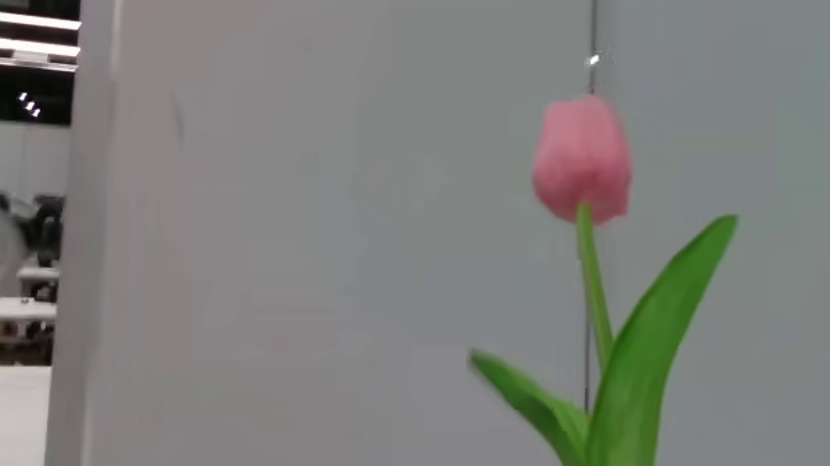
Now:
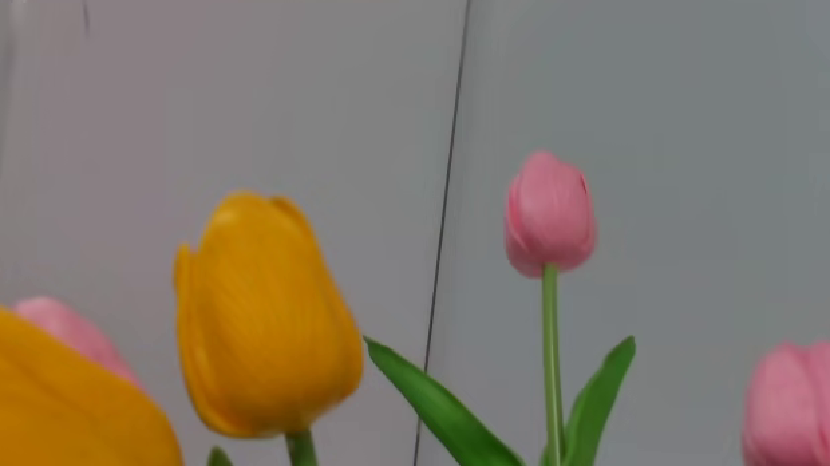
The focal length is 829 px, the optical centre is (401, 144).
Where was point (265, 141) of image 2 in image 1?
[382, 235]
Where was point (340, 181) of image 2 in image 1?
[470, 270]
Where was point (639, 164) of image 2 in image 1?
[825, 220]
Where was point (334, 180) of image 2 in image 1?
[462, 269]
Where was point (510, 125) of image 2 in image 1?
[661, 184]
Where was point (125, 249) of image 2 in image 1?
[240, 375]
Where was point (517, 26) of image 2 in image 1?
[657, 69]
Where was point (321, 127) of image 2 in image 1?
[443, 212]
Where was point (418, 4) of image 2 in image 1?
[539, 59]
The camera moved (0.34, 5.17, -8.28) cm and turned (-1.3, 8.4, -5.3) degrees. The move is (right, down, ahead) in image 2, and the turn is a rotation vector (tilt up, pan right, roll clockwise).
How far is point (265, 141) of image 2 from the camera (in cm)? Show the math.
Same point in image 1: (382, 235)
Lens distortion: small
With the camera's turn undone = (382, 235) rotated by (1.3, -8.4, 5.3) degrees = (252, 209)
Shift in y = 209 - 141 = 68 px
Pixels from centre = 209 - 144 = 65 px
Depth = (focal length · move down - pixels from centre · move ahead) / shift = (829 · 5.17 - 65 · (-8.28)) / 68 = (4285.93 - (-538.2)) / 68 = 4824.13 / 68 = 70.9 cm
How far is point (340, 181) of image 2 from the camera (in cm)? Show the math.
Same point in image 1: (470, 270)
Lens distortion: small
With the camera's turn undone = (470, 270) rotated by (1.3, -8.4, 5.3) degrees = (337, 251)
Shift in y = 251 - 181 = 70 px
Pixels from centre = 251 - 144 = 107 px
Depth = (focal length · move down - pixels from centre · move ahead) / shift = (829 · 5.17 - 107 · (-8.28)) / 70 = (4285.93 - (-885.96)) / 70 = 5171.89 / 70 = 73.9 cm
